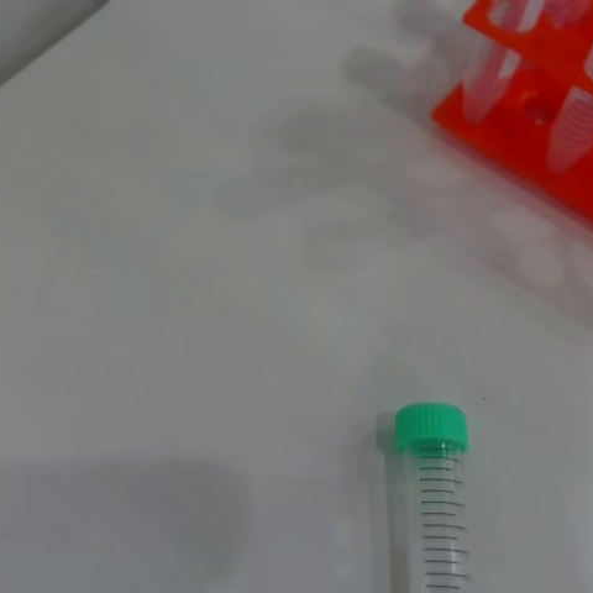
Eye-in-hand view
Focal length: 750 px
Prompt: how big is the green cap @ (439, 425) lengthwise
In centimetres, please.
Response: Around 2.0 cm.

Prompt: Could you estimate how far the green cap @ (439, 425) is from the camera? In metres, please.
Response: Around 0.222 m.

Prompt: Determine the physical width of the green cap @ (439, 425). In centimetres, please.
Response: Around 1.2 cm.

